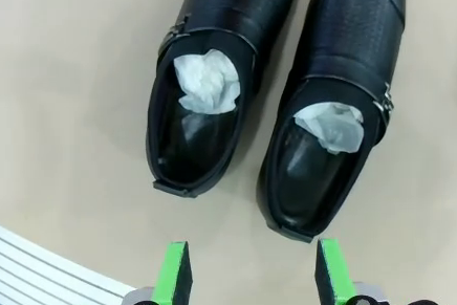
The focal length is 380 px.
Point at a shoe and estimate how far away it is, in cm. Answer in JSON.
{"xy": [233, 14], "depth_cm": 25.2}
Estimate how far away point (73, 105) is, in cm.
35.1
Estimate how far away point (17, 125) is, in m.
0.36
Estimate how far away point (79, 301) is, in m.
0.55
